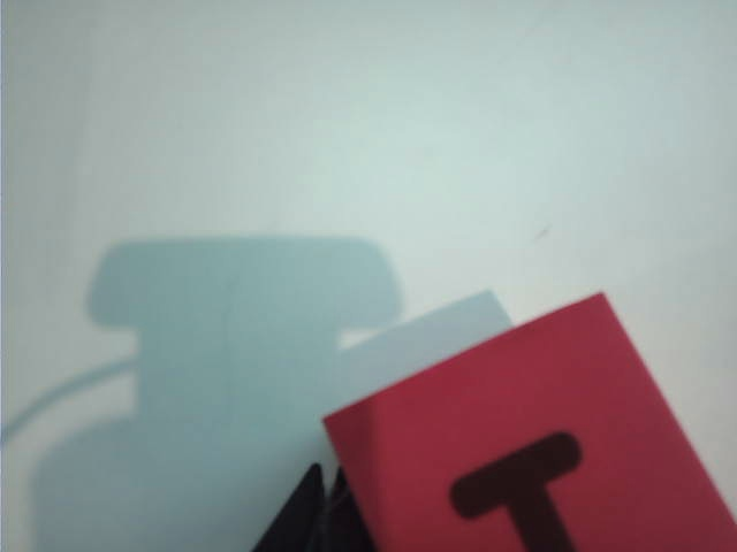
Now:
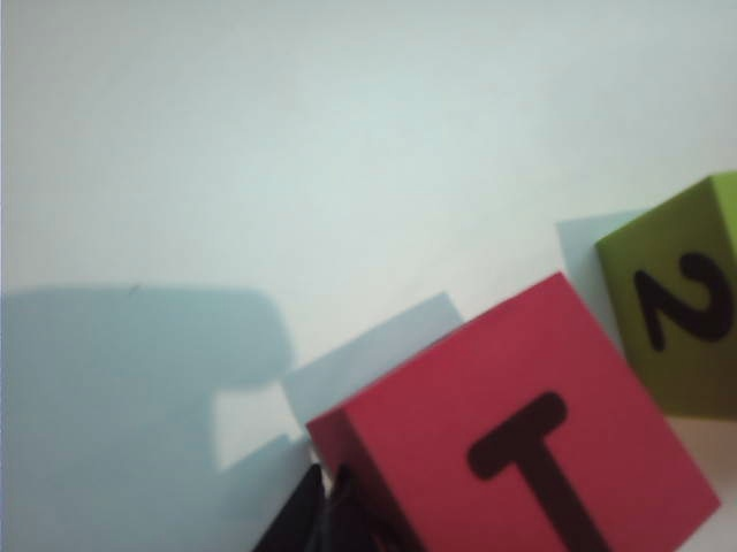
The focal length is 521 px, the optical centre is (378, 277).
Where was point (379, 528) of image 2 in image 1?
on the gripper
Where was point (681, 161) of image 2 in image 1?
out of view
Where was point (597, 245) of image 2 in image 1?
out of view
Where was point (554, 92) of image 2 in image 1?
out of view
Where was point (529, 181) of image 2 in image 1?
out of view
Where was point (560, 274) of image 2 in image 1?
moved
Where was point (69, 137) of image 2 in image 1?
[497, 71]
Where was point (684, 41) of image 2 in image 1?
out of view
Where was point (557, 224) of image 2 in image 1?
out of view
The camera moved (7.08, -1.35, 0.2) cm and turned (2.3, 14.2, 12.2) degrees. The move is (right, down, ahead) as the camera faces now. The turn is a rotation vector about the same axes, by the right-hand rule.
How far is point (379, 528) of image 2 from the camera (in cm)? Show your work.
In image 1: it moves with the camera, so can't triangulate
Depth by eye ≈ 9.2 cm
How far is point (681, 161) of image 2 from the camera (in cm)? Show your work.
In image 1: out of view, so can't triangulate
Depth by eye ≈ 16.0 cm
